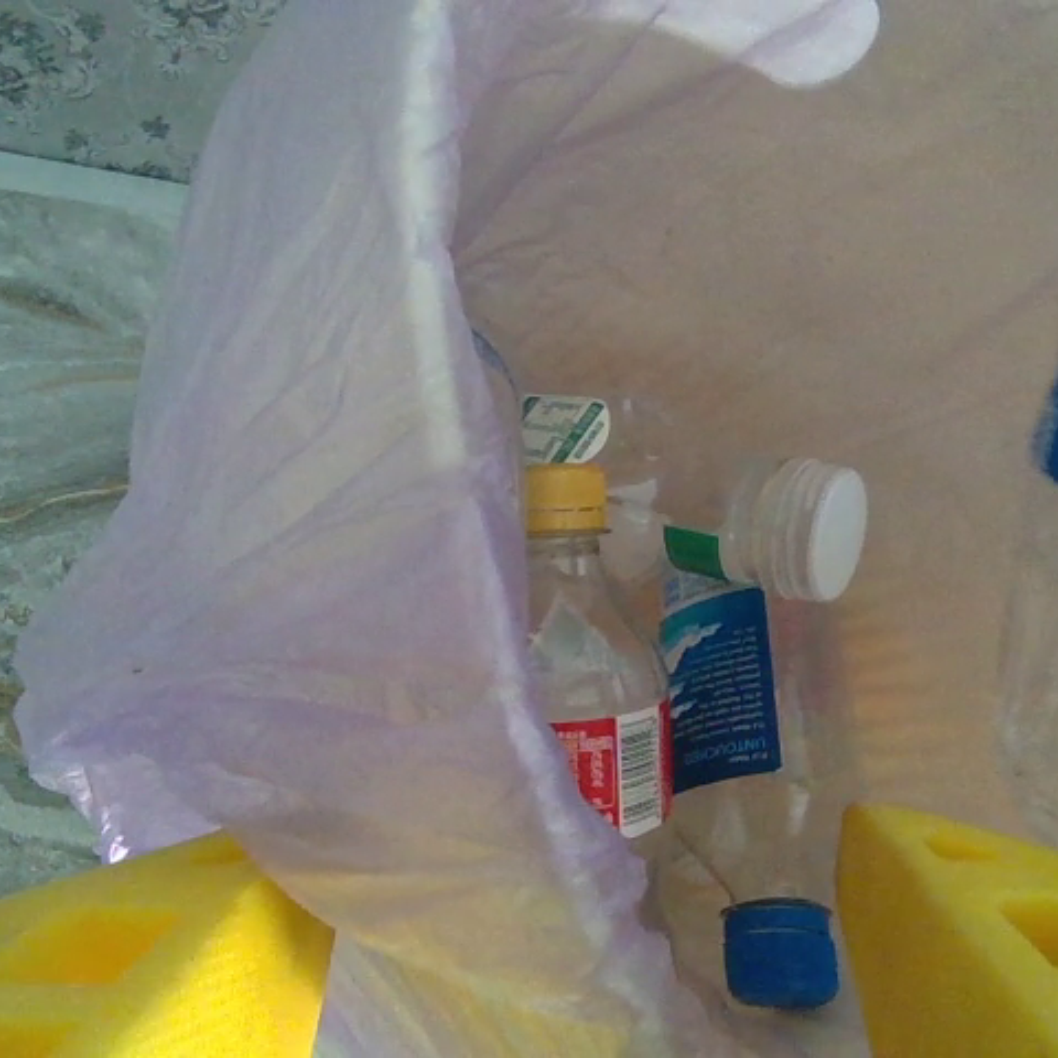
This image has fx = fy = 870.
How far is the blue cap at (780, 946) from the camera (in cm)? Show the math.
Actual size ≈ 3.0 cm
Endpoints: (779, 897), (783, 1005)
Apparent size = √((783 − 779)² + (1005 − 897)²) = 108 px
Depth = focal length × actual size ÷ apparent size = 870 × 3.0 ÷ 108 = 24.2 cm
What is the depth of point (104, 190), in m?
0.359
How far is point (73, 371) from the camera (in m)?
0.332
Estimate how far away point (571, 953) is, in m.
0.066
